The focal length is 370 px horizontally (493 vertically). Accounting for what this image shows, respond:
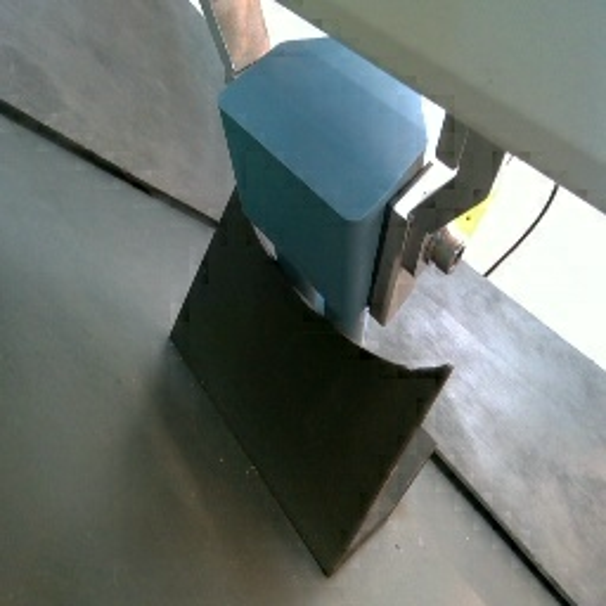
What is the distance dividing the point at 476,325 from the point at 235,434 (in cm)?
33.2

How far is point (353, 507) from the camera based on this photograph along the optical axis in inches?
5.45

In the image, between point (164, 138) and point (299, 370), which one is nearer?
point (299, 370)

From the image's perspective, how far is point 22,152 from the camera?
25.0 centimetres

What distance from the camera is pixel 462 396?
0.362 meters

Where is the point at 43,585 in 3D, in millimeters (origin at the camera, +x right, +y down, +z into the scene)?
(-55, 46, 80)

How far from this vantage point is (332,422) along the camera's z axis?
5.78 inches

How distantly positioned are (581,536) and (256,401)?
301 millimetres

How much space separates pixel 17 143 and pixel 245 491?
25.1cm

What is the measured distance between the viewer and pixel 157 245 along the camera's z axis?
289mm

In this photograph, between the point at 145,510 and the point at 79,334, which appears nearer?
the point at 145,510

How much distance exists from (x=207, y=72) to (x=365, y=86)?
0.408 meters

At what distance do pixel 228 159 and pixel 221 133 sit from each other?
26mm

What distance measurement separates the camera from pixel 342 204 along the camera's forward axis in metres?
0.107

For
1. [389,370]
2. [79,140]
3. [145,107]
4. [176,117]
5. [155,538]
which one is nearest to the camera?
[155,538]

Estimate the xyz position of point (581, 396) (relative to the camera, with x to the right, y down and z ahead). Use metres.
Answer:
(0.283, 0.068, 0.364)

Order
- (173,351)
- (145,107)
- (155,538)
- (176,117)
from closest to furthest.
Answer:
1. (155,538)
2. (173,351)
3. (145,107)
4. (176,117)

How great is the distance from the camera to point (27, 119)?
0.945 feet

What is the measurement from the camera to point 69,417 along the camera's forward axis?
0.382 feet

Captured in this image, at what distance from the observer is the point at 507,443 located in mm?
336

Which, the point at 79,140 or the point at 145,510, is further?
the point at 79,140

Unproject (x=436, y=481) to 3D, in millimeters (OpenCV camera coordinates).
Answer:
(116, 109, 303)

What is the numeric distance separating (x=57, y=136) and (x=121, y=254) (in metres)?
0.141
